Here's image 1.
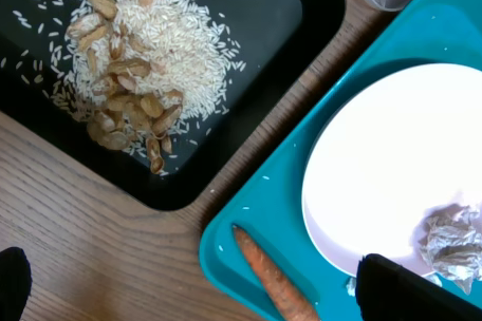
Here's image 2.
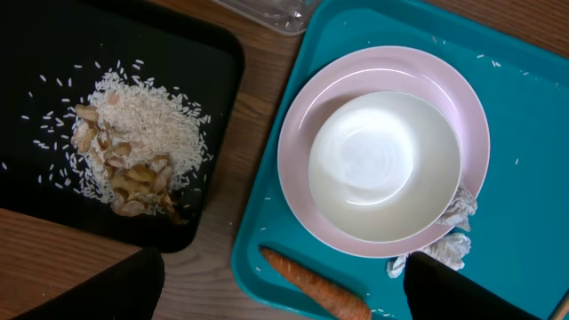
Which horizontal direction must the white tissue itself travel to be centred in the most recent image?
Left
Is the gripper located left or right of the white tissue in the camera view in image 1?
Left
